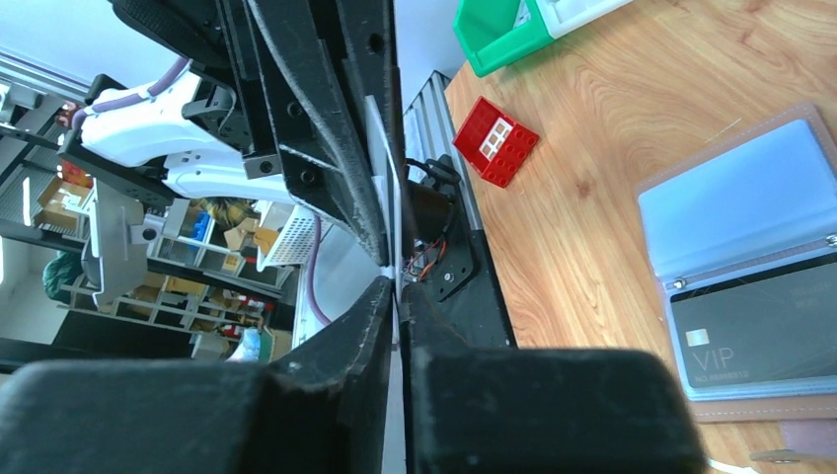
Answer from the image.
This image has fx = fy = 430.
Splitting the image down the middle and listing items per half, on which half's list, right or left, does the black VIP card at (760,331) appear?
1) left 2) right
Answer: 2) right
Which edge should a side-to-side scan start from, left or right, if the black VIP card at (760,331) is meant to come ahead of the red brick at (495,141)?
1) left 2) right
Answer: 2) right
